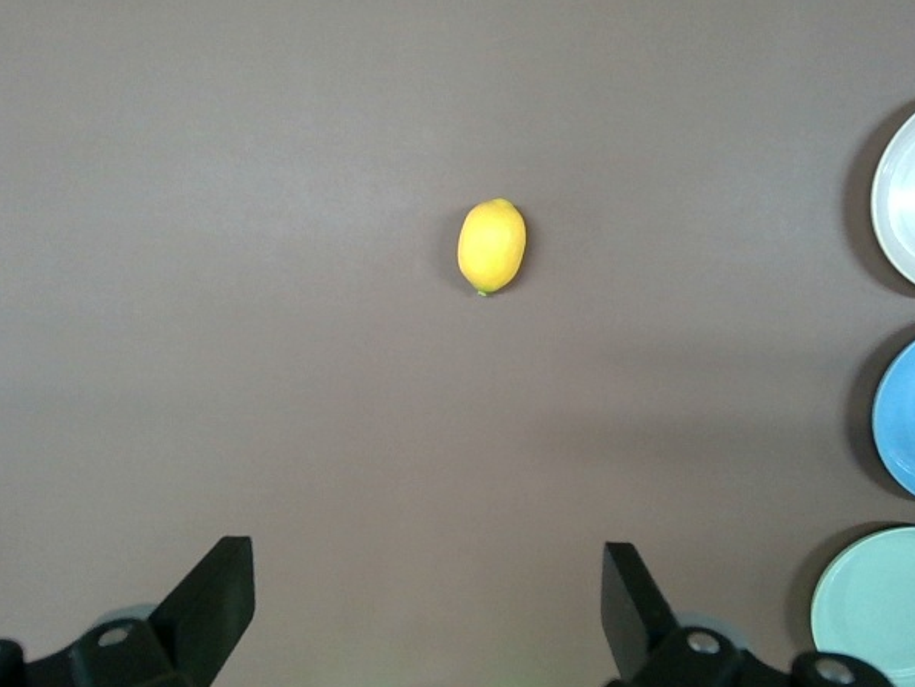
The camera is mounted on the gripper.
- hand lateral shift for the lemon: 35 millimeters right
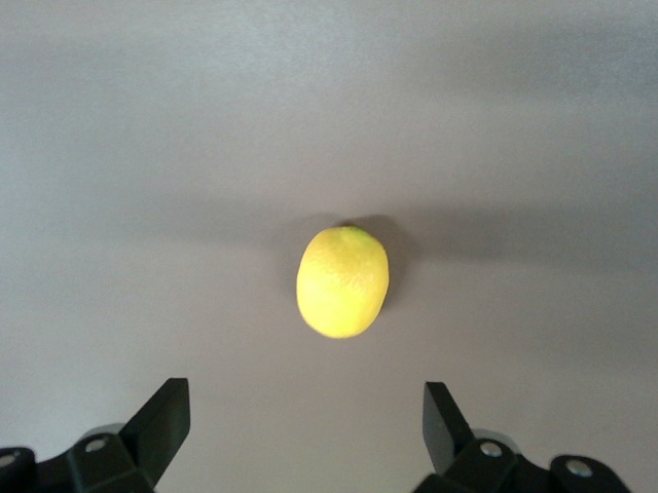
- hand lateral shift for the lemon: 17 millimeters right
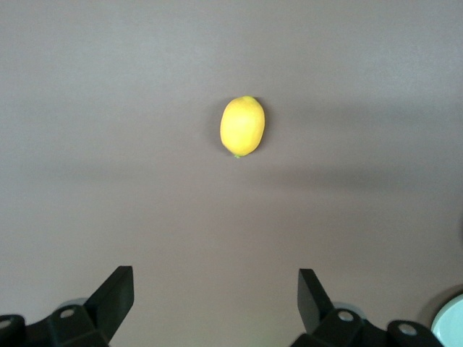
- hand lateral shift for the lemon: 23 millimeters right
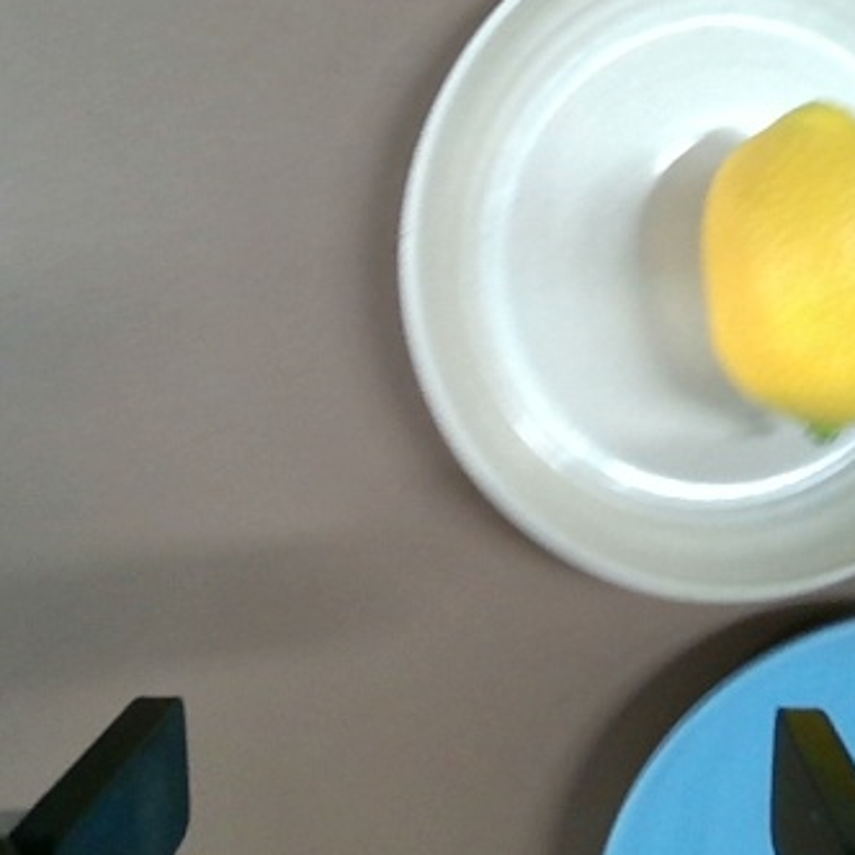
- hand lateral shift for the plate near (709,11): 57 millimeters right
